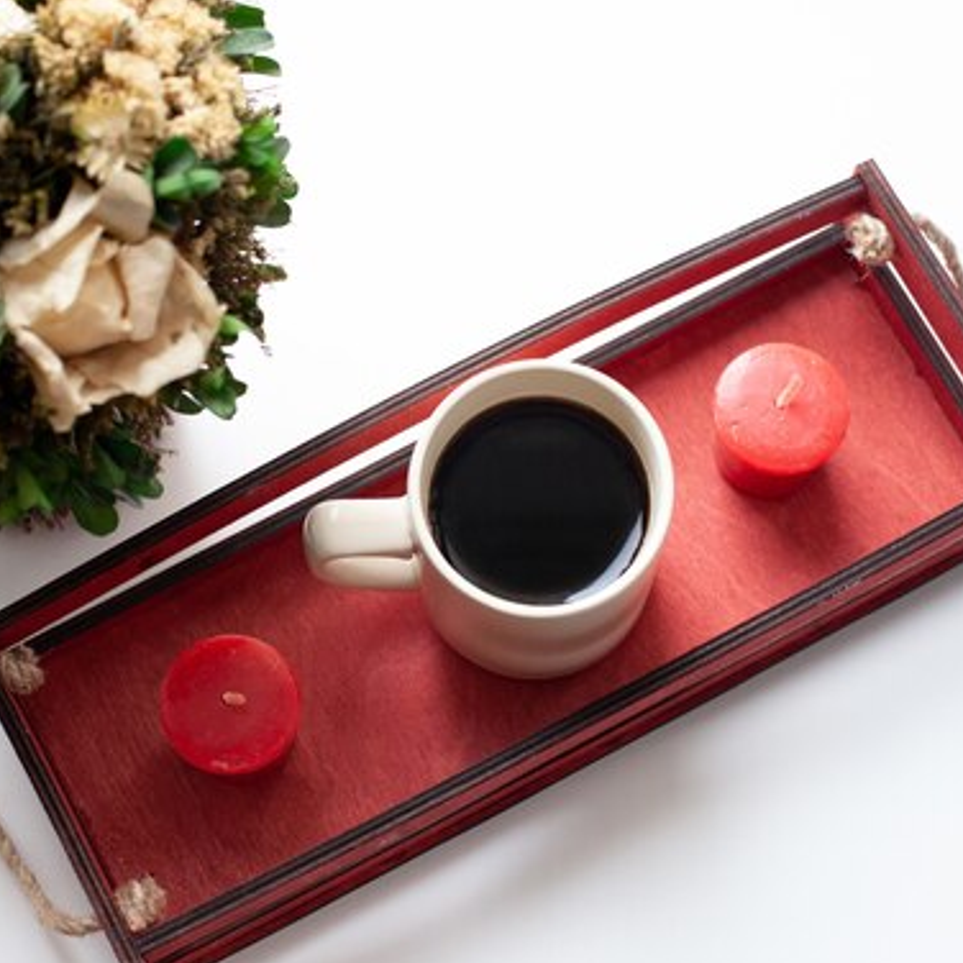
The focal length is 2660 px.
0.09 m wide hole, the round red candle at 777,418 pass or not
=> Yep.
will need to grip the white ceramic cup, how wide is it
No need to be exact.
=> 0.10 m
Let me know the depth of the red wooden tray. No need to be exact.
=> Around 0.91 m.
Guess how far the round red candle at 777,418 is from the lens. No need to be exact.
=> The depth is 0.90 m.
